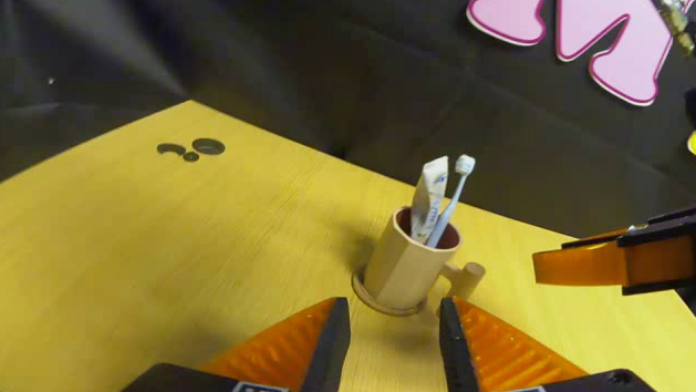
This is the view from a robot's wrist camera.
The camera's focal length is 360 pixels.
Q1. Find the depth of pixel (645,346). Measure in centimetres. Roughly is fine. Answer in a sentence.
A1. Pixel (645,346) lies at roughly 36cm from the camera.

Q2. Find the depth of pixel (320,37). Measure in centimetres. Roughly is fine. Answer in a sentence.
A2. Pixel (320,37) lies at roughly 48cm from the camera.

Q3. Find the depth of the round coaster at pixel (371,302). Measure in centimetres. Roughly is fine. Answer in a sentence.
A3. The round coaster at pixel (371,302) lies at roughly 36cm from the camera.

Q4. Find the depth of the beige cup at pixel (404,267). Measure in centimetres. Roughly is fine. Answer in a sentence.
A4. The beige cup at pixel (404,267) lies at roughly 33cm from the camera.

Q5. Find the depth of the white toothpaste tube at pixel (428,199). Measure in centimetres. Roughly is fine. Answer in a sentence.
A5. The white toothpaste tube at pixel (428,199) lies at roughly 33cm from the camera.

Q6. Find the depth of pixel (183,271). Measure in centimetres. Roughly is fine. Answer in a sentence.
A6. Pixel (183,271) lies at roughly 31cm from the camera.

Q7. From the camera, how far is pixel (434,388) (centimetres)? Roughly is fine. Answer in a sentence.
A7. As far as I can tell, pixel (434,388) is 27cm from the camera.

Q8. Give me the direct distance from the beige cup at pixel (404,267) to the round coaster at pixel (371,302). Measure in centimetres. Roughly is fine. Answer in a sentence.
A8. The distance from the beige cup at pixel (404,267) to the round coaster at pixel (371,302) is 6cm.

